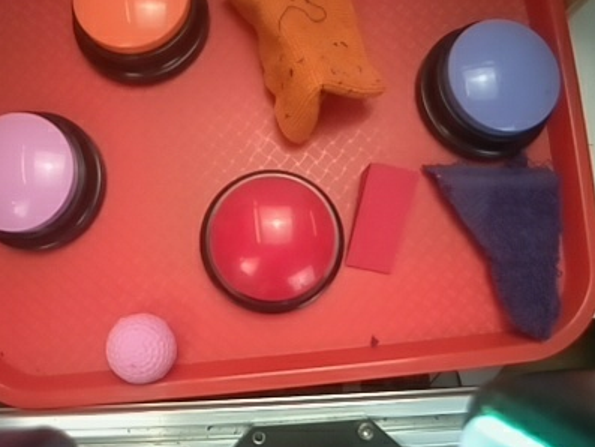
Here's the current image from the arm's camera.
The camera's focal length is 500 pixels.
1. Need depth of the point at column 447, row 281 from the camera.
31.5 cm.
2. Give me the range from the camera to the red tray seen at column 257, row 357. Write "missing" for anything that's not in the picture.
30.2 cm.
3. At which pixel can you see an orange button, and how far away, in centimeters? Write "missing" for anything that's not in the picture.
column 137, row 5, 30.1 cm
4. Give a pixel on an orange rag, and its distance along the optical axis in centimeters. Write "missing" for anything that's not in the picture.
column 301, row 38, 28.5 cm
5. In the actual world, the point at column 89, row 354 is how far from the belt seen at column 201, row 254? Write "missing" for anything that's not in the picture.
missing
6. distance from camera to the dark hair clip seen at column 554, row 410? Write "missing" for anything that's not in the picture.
missing
